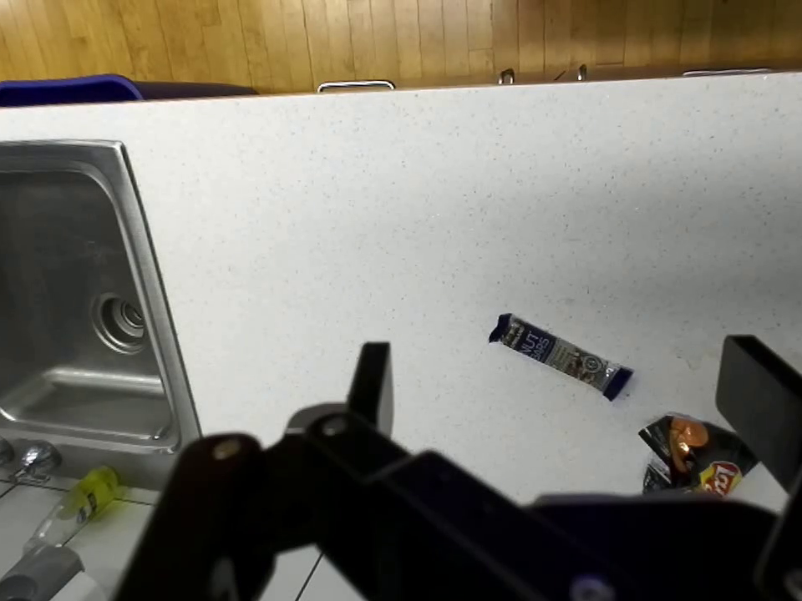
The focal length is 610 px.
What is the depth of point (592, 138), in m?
0.62
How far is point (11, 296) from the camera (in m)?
1.10
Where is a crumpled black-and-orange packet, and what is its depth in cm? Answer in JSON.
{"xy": [708, 456], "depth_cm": 72.3}
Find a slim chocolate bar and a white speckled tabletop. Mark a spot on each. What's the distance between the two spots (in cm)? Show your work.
Slim chocolate bar: pixel (561, 357), depth: about 72.0 cm
White speckled tabletop: pixel (302, 249), depth: about 75.5 cm
Gap across the image: about 33.9 cm
Depth gap = 75.5 - 72.0 = 3.5 cm
Total distance = sqrt(gap across the image^2 + depth gap^2) = sqrt(33.9^2 + 3.5^2) = 34.1 cm
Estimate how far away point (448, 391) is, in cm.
77.9
